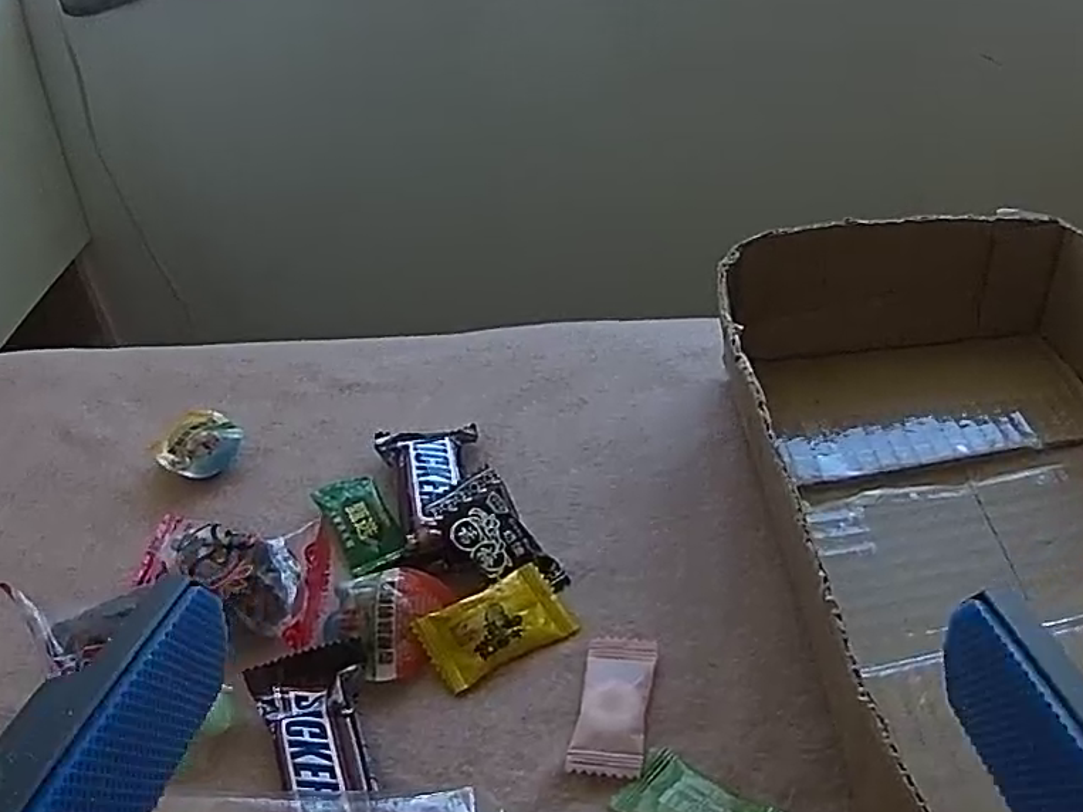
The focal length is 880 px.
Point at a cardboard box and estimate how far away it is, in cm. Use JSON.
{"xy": [964, 402], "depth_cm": 34.4}
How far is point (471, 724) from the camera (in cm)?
25.2
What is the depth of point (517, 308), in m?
0.88
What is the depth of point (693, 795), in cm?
22.0
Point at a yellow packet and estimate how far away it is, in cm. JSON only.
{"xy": [506, 621], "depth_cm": 27.2}
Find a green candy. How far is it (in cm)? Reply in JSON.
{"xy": [687, 807], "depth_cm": 21.7}
